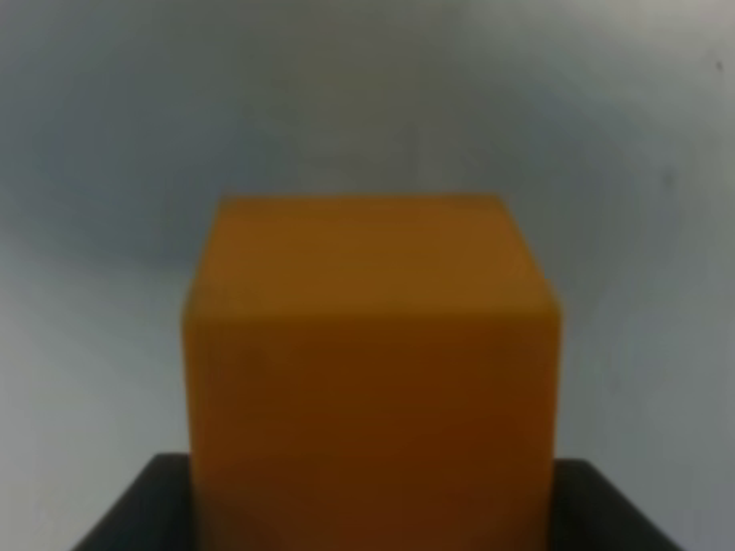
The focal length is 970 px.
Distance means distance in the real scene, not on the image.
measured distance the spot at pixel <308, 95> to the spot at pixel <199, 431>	77 millimeters
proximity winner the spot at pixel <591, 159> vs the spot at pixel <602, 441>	the spot at pixel <591, 159>
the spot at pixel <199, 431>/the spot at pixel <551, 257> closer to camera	the spot at pixel <199, 431>
